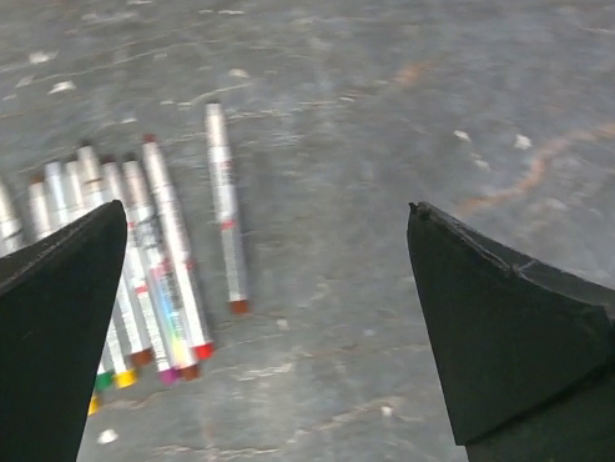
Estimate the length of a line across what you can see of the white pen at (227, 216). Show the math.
Physical span ≈ 12.9 cm
Edges: (212, 102), (241, 313)
Span in the image = √((241 − 212)² + (313 − 102)²) = 213 px
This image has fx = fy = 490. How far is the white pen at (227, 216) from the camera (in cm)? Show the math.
Distance from the camera = focal length × physical span / span in the image = 490 × 12.9 / 213 = 29.7 cm
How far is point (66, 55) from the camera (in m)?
0.306
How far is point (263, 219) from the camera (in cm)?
30.0
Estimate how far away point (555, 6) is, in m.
0.384
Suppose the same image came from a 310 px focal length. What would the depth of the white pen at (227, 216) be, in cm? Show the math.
Distance from the camera = focal length × physical span / span in the image = 310 × 12.9 / 213 = 18.8 cm
